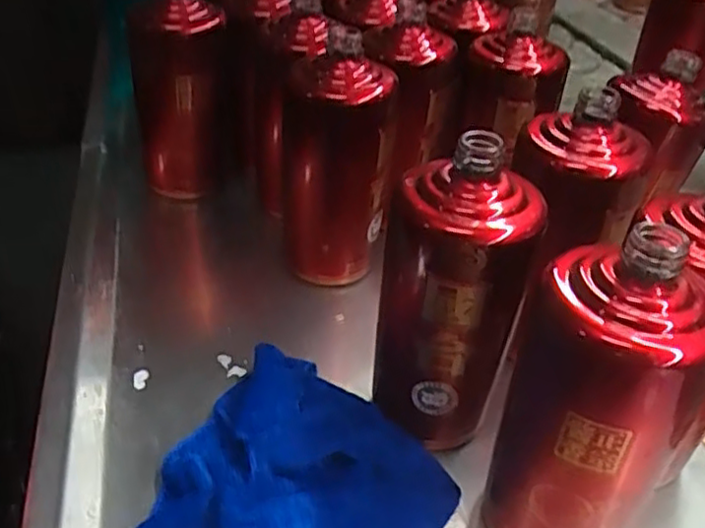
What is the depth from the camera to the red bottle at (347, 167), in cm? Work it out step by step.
Opposite edges: (342, 52), (331, 286)
Real size across the view ≈ 18.2 cm
Apparent size = √((342 - 331)² + (286 - 52)²) = 234 px
Focal length ≈ 680 px
Depth = focal length × real size / apparent size = 680 × 18.2 / 234 = 52.9 cm
